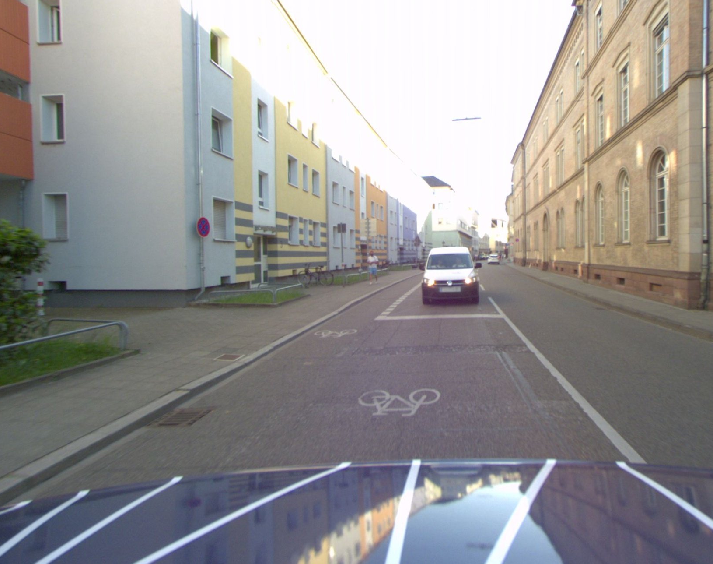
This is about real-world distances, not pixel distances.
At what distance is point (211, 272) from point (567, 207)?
67.8 ft

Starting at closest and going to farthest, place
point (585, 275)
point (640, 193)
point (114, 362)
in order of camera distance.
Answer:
point (114, 362), point (640, 193), point (585, 275)

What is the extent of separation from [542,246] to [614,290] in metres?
19.2

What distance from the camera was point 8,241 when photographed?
6089 mm

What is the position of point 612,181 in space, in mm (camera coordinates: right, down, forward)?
(10201, -3987, 14235)

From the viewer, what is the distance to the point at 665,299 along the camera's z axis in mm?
10027

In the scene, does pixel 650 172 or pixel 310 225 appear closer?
pixel 650 172

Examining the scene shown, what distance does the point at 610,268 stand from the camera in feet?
48.0

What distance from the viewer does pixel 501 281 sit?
21.4m

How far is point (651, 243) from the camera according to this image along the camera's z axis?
11060mm

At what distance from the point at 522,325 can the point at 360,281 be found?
1345 cm

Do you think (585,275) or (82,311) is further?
(585,275)

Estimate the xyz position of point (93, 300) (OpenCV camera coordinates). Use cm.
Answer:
(-730, 47, 1273)

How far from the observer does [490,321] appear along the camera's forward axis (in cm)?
936

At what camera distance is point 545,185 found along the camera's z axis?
3092cm

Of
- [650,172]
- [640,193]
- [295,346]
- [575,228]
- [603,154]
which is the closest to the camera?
[295,346]

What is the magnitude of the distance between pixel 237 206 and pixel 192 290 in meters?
3.67

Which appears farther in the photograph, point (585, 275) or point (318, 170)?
point (318, 170)

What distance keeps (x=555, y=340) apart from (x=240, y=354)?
5.78 metres

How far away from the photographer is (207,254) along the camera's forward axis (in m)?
12.8

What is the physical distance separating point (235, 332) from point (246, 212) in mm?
6798

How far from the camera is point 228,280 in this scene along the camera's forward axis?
14052mm

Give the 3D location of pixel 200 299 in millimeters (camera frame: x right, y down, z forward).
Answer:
(-4371, 463, 12492)
